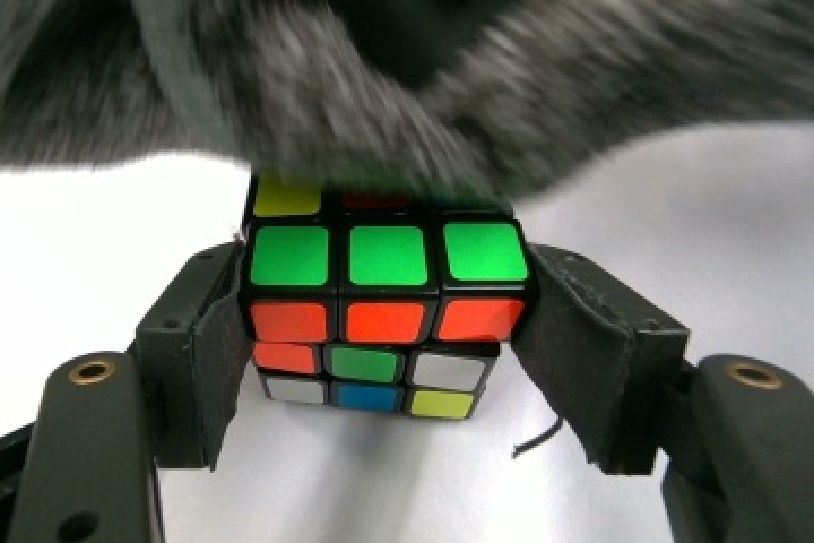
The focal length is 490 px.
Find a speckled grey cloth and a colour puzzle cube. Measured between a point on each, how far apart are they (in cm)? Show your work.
Speckled grey cloth: at (306, 100), depth ≈ 7.8 cm
Colour puzzle cube: at (390, 279), depth ≈ 9.0 cm
Difference across the image ≈ 3.2 cm
Depth difference = 9.0 - 7.8 = 1.2 cm
Total distance = sqrt(difference across the image^2 + depth difference^2) = sqrt(3.2^2 + 1.2^2) = 3.4 cm
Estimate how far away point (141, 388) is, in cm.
6.6
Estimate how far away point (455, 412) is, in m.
0.131
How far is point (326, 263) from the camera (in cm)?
9.3
